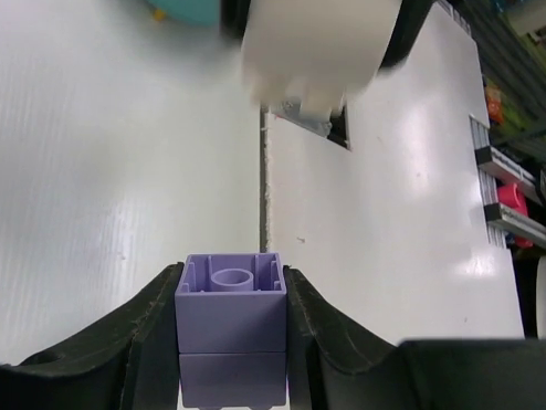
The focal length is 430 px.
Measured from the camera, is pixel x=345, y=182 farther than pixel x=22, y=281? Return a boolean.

true

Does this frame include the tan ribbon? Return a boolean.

false

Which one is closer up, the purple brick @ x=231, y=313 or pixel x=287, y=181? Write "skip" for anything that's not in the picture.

the purple brick @ x=231, y=313

